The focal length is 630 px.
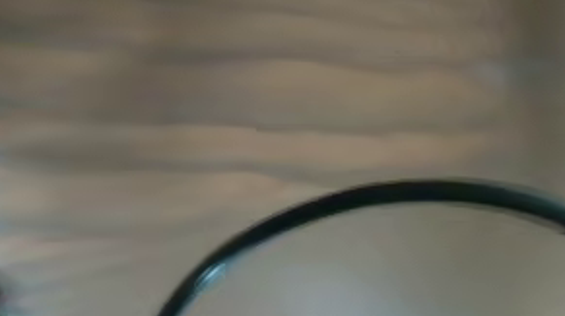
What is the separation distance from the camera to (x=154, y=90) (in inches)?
6.81

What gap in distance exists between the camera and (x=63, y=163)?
15.9 centimetres

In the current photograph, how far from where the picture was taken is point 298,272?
9.53 inches

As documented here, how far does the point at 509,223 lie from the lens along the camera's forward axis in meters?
0.374

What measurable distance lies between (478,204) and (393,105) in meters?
0.109

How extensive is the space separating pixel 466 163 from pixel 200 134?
0.171 meters

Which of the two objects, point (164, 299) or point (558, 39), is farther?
point (558, 39)

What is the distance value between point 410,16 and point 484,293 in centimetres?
19.8

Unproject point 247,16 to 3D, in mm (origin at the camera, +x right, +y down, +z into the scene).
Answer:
(-11, -43, 190)

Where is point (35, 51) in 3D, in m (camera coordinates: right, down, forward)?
(-0.058, -0.025, 0.146)

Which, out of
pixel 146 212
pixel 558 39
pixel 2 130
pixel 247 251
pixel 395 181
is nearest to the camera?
pixel 2 130

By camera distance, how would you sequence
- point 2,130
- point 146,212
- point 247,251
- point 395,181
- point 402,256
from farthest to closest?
point 402,256 → point 395,181 → point 247,251 → point 146,212 → point 2,130

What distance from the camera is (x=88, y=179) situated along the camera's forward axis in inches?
6.53

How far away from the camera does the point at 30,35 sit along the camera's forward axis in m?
0.144

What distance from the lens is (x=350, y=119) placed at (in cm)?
23.9

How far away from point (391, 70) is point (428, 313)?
0.144 m

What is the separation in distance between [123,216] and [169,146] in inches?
0.94

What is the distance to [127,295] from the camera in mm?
186

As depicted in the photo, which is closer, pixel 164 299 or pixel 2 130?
pixel 2 130

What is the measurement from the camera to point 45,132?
0.154m

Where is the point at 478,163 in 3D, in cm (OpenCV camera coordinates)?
(9.9, 0.3, 32.4)

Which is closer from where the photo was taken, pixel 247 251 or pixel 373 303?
pixel 247 251

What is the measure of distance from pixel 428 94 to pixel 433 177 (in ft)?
0.142
